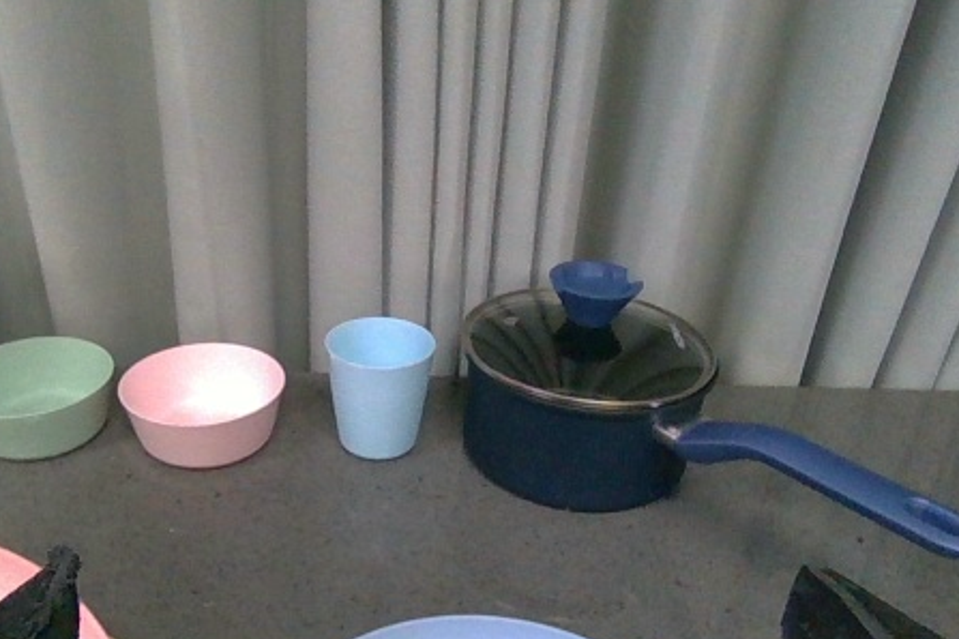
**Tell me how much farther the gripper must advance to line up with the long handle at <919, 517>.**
~251 millimetres

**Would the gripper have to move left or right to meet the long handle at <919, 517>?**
right

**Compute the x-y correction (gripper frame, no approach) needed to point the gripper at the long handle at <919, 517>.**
264 millimetres to the right and 186 millimetres down

